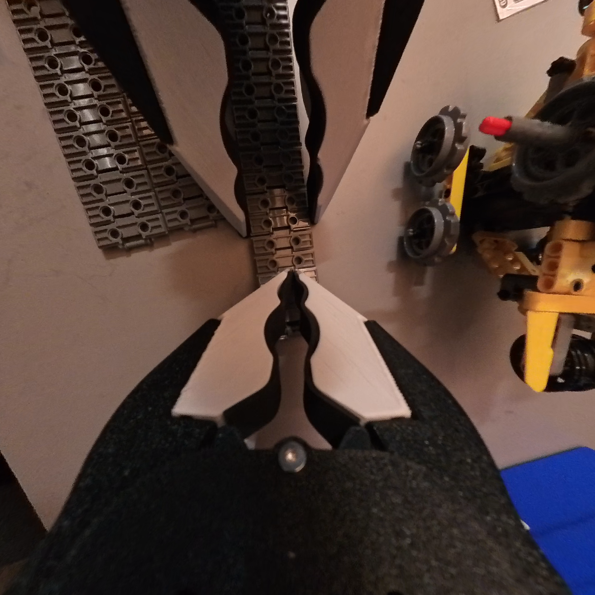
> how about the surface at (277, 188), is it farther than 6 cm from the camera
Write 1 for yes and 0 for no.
1
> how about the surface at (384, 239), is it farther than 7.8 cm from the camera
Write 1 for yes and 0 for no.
1
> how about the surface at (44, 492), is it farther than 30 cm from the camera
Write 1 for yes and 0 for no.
0
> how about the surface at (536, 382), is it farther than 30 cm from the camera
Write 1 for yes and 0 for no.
0
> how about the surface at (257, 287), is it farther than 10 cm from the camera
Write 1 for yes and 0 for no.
1
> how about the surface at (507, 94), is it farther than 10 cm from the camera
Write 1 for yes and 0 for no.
1
